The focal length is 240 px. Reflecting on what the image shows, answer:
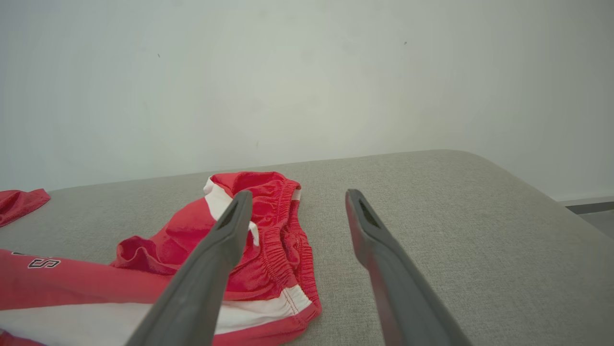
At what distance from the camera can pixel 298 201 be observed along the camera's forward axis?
337 mm

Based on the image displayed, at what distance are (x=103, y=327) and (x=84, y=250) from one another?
15.7 cm

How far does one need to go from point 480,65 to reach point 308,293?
0.648 metres

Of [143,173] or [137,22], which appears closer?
[137,22]

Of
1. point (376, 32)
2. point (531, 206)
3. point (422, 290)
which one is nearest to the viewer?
point (422, 290)

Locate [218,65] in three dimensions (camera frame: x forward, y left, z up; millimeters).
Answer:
(559, 218, 304)

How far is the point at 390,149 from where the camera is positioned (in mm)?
639

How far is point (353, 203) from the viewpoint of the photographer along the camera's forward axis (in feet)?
0.337

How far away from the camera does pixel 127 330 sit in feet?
0.636

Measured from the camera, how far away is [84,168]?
27.29 inches

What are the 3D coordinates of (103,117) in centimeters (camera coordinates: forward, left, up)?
(62.0, 56.0, 20.3)

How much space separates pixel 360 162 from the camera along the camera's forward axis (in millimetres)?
455

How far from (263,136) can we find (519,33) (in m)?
0.647

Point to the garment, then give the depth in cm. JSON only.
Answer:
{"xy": [180, 238], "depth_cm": 23.0}

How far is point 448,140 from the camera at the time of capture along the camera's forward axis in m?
0.621

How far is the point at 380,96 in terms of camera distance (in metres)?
0.580

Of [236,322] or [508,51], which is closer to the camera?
[236,322]

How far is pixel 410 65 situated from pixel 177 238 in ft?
1.950
